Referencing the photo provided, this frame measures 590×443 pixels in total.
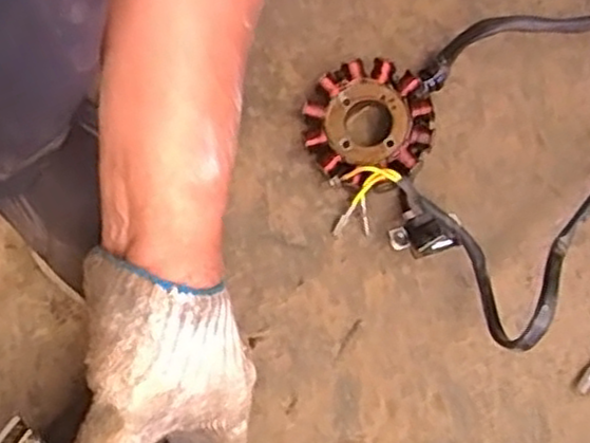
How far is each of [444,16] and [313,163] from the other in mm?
160

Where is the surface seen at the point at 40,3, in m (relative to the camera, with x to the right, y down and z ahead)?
(-0.085, -0.073, 0.256)

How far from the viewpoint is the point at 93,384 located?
0.34 metres

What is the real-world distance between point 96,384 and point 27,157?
117 millimetres

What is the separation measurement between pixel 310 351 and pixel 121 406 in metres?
0.16

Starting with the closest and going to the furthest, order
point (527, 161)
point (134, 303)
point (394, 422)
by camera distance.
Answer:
point (134, 303), point (394, 422), point (527, 161)

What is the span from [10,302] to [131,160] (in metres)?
0.19

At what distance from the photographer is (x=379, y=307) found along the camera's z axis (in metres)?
0.48

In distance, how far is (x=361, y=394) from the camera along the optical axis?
1.509 ft

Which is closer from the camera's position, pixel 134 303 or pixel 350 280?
pixel 134 303

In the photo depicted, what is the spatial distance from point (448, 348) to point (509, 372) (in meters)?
0.04

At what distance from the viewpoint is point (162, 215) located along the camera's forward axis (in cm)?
34.1

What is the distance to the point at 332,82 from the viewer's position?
49.4 centimetres

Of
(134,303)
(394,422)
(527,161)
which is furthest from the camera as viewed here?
(527,161)

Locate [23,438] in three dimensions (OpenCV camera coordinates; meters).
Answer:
(-0.133, 0.106, 0.379)

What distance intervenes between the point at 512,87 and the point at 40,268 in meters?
0.34

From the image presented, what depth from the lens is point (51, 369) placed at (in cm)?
46.4

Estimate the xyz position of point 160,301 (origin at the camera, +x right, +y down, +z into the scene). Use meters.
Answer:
(-0.059, 0.035, 0.338)

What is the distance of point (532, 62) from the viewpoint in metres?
0.55

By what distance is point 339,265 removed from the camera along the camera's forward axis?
0.49 metres

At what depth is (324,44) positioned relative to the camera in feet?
1.79

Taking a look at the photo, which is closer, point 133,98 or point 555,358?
point 133,98
